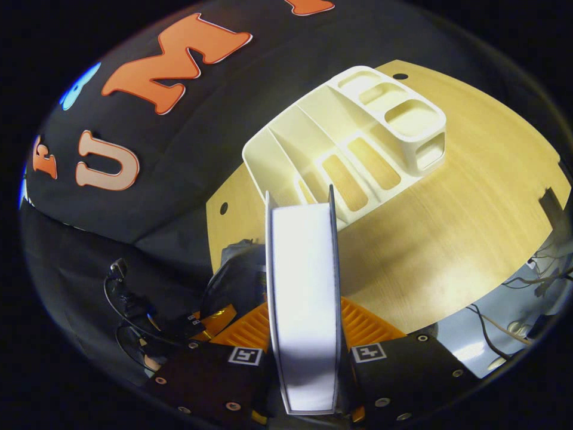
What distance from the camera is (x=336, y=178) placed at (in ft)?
1.39

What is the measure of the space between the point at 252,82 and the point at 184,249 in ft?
2.98

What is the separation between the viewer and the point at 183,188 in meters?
0.71

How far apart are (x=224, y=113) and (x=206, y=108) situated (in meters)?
0.06

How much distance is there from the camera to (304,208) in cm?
11.9

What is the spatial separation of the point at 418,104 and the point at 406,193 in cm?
19.0

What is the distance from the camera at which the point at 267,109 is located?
536mm

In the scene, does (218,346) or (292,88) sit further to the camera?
(292,88)

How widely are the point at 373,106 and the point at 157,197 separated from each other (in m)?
0.82

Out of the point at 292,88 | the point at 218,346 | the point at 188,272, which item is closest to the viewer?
the point at 218,346

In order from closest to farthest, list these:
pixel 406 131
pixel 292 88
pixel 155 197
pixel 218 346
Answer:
pixel 218 346, pixel 406 131, pixel 292 88, pixel 155 197

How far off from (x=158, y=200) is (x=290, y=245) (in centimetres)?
80.4

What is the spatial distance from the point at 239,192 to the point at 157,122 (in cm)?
41.1

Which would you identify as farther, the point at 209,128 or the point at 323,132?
the point at 209,128

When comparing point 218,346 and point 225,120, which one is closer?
point 218,346

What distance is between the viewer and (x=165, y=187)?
2.130 feet

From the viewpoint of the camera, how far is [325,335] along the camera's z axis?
87 mm

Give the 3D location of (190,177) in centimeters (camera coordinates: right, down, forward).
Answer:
(-38.1, -17.0, 67.1)

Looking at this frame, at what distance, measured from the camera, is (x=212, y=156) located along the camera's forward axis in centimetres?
63.4

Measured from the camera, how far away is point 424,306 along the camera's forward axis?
22.4 centimetres

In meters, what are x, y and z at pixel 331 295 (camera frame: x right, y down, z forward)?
(0.025, 0.052, 0.097)

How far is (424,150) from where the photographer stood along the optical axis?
254 millimetres

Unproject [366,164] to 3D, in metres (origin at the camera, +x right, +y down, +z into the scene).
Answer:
(0.174, -0.127, 0.378)
